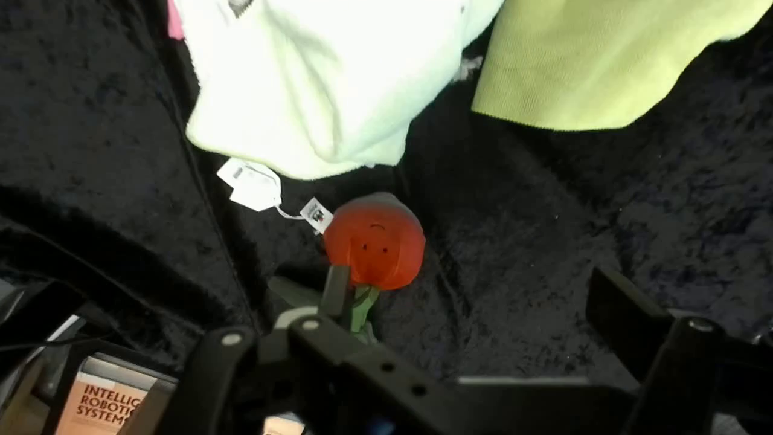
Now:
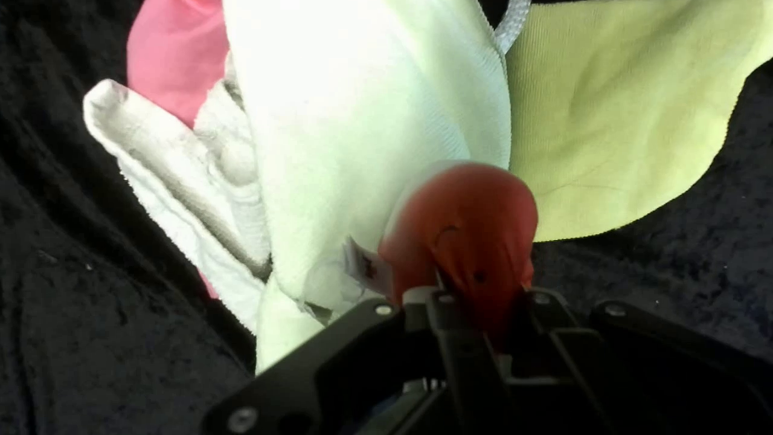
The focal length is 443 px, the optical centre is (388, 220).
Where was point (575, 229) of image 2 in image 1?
[523, 115]
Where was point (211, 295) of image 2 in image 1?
[172, 33]
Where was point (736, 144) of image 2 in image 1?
[675, 107]
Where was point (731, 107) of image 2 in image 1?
[688, 62]
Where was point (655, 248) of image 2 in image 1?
[576, 169]
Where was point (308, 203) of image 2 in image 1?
out of view
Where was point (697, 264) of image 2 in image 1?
[600, 198]
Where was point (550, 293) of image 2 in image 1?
on the gripper
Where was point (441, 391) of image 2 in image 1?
on the gripper
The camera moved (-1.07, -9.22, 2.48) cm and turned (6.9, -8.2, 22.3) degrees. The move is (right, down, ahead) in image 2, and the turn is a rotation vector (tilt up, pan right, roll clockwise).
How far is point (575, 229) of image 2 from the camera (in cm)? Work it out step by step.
Same point in image 1: (523, 115)
Lens distortion: small
With the camera's turn undone = (523, 115) rotated by (-6.9, 8.2, -22.3) degrees = (547, 109)
Parallax in y = 109 - 229 = -120 px
Pixels from centre = 109 - 220 = -111 px
Depth = (focal length * move down - pixels from centre * move ahead) / parallax = (443 * (-9.22) - (-111) * 2.48) / (-120) = (-4084.46 - (-275.28)) / (-120) = -3809.18 / (-120) = 31.7 cm
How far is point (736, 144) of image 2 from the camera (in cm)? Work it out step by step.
Same point in image 1: (675, 107)
Lens distortion: small
With the camera's turn undone = (675, 107) rotated by (-6.9, 8.2, -22.3) degrees = (698, 35)
Parallax in y = 35 - 144 = -109 px
Pixels from centre = 35 - 220 = -185 px
Depth = (focal length * move down - pixels from centre * move ahead) / parallax = (443 * (-9.22) - (-185) * 2.48) / (-109) = (-4084.46 - (-458.8)) / (-109) = -3625.66 / (-109) = 33.3 cm
